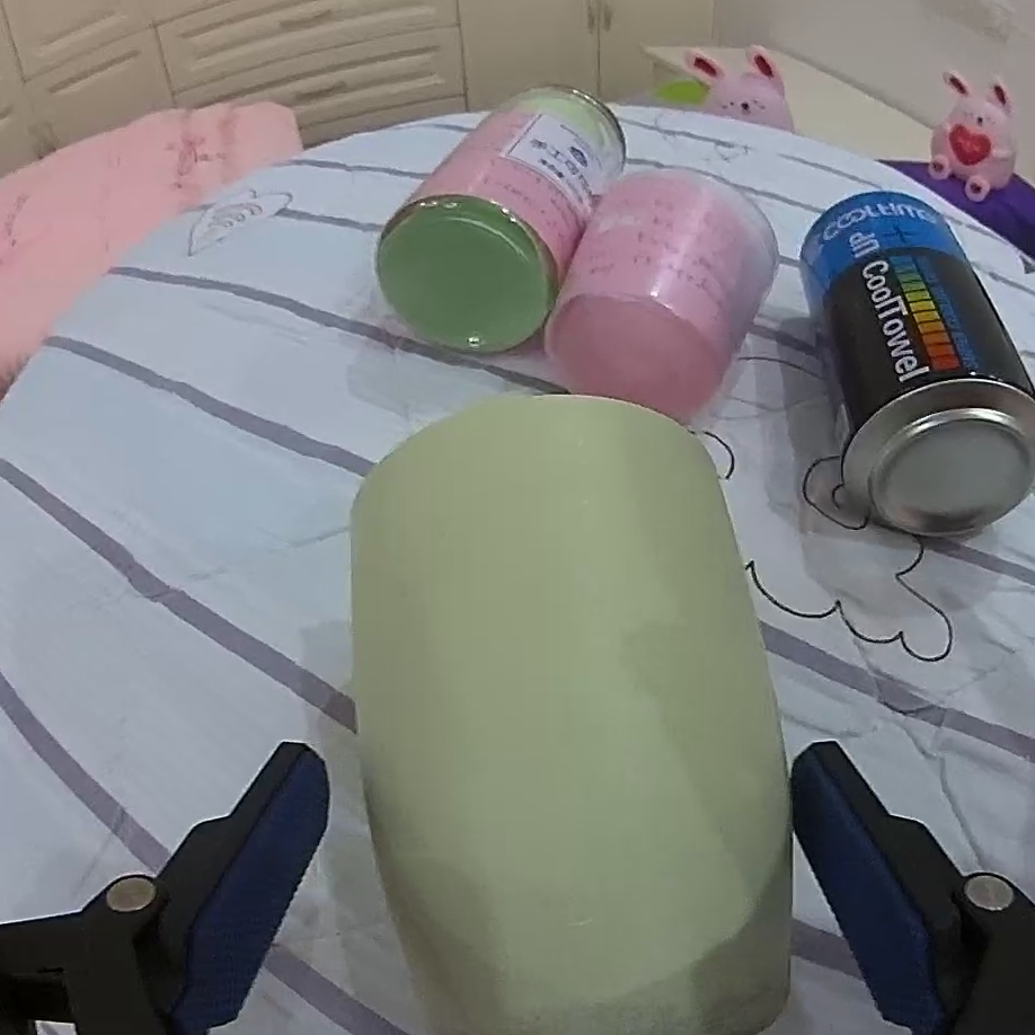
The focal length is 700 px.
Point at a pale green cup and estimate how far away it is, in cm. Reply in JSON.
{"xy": [566, 706], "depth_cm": 9.3}
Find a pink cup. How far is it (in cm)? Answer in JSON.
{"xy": [672, 267], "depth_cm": 18.6}
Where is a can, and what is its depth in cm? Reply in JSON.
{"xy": [941, 415], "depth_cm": 15.5}
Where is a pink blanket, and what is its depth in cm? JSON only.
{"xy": [83, 202], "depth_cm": 79.6}
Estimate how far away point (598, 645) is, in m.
0.097
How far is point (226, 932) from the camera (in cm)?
6.8
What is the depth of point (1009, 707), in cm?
15.8
